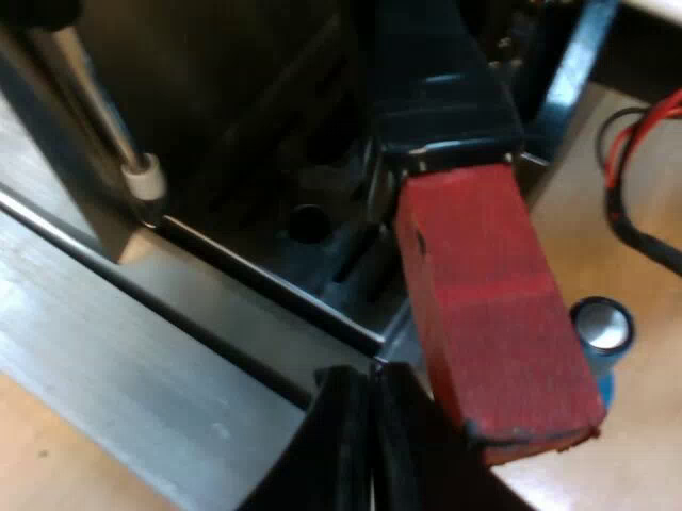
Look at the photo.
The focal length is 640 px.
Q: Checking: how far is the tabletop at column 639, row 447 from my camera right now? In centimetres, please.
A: About 28.4 centimetres.
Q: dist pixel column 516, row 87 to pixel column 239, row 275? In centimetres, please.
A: About 13.6 centimetres.
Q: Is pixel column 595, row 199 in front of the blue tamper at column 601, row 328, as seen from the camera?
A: No.
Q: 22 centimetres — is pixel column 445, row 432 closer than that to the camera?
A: Yes.
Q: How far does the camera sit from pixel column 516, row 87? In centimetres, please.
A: About 17.2 centimetres.
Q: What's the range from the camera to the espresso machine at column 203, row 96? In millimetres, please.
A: About 262 millimetres.
